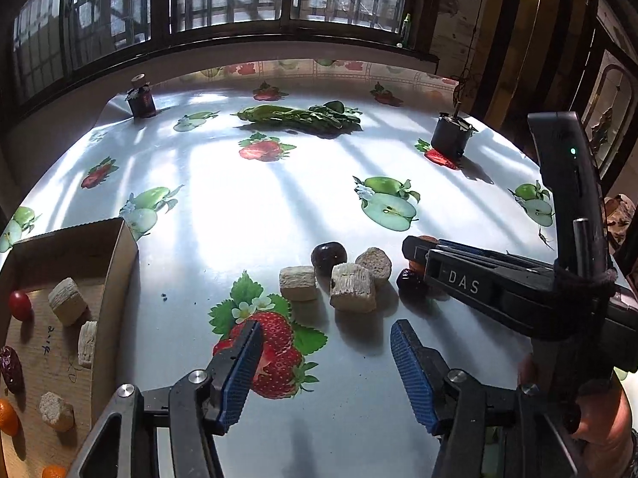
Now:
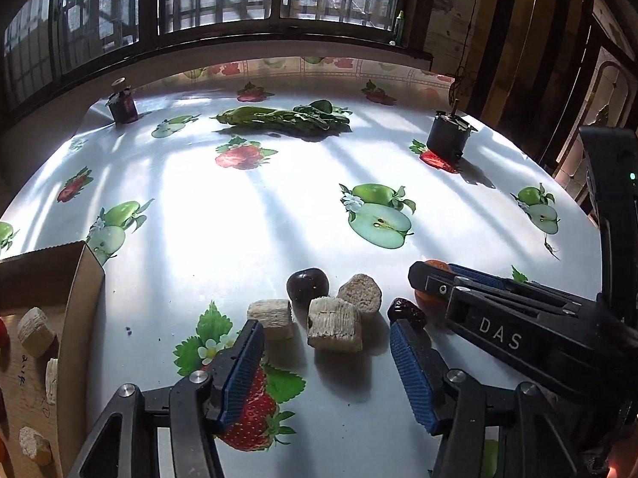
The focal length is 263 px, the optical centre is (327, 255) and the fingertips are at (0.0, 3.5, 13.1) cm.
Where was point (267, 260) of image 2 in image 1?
[290, 237]
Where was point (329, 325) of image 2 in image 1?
[350, 284]
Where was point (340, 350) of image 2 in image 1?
[357, 310]
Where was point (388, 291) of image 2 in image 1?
[396, 265]
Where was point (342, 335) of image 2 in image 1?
[360, 293]
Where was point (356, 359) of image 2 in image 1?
[370, 319]
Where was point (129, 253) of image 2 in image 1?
[162, 231]
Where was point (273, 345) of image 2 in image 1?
[300, 305]
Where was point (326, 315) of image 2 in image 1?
[346, 276]
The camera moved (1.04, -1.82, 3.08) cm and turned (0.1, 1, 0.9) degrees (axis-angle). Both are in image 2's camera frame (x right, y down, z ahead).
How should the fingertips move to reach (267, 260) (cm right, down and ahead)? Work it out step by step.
In image 1: (290, 237)
Lens distortion: small
Corrected for the turn = (290, 237) rotated by (-0.1, -1, -0.9) degrees = (285, 238)
Parallax in y = 238 - 260 = -22 px
Pixels from centre = 238 - 255 = -17 px
Depth = (focal length · move down - pixels from centre · move ahead) / parallax = (263 · (-1.82) - (-17) · 3.08) / (-22) = (-478.66 - (-52.36)) / (-22) = -426.3 / (-22) = 19.4 cm
Right of the camera = (x - centre x) · depth / focal length = (267 - 327) · 19.4 / 263 = -4.4 cm
Down from the camera = (y - centre y) · depth / focal length = (260 - 255) · 19.4 / 263 = 0.4 cm
Offset = (right, down, depth) - fingertips = (-4.4, 0.4, 19.4) - (0.0, 3.5, 13.1) = (-4.4, -3.1, 6.3) cm
Would closing now pinch that exact spot? no
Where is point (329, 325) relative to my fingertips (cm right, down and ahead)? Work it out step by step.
In image 1: (350, 284)
Lens distortion: small
Corrected for the turn = (350, 284) rotated by (-0.1, -1, -0.9) degrees = (346, 284)
Parallax in y = 284 - 325 = -41 px
Pixels from centre = 284 - 255 = 29 px
Depth = (focal length · move down - pixels from centre · move ahead) / parallax = (263 · (-1.82) - 29 · 3.08) / (-41) = (-478.66 - 89.32) / (-41) = -567.98 / (-41) = 13.9 cm
Right of the camera = (x - centre x) · depth / focal length = (329 - 327) · 13.9 / 263 = 0.1 cm
Down from the camera = (y - centre y) · depth / focal length = (325 - 255) · 13.9 / 263 = 3.7 cm
Offset = (right, down, depth) - fingertips = (0.1, 3.7, 13.9) - (0.0, 3.5, 13.1) = (0.1, 0.2, 0.8) cm
Would closing now pinch that exact spot? maybe
